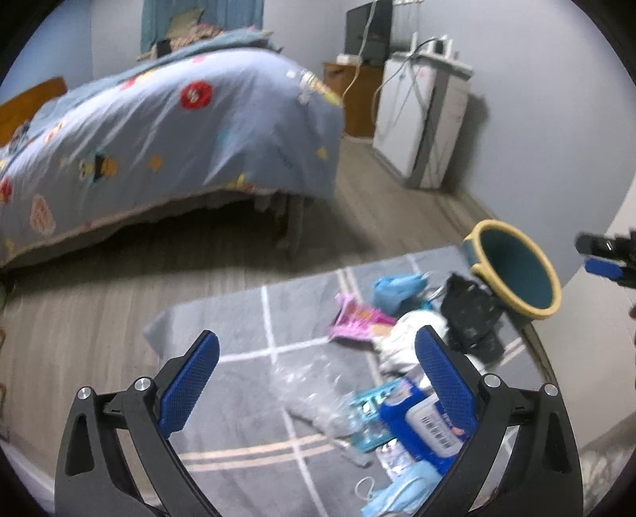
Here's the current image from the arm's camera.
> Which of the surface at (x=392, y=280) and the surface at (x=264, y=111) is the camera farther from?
the surface at (x=264, y=111)
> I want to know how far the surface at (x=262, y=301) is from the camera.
approx. 33.1 cm
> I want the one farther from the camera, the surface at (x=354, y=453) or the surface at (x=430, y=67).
the surface at (x=430, y=67)
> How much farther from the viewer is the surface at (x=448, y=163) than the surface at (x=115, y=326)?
approx. 48.1 cm
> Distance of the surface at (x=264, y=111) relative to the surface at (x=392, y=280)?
approx. 43.1 cm
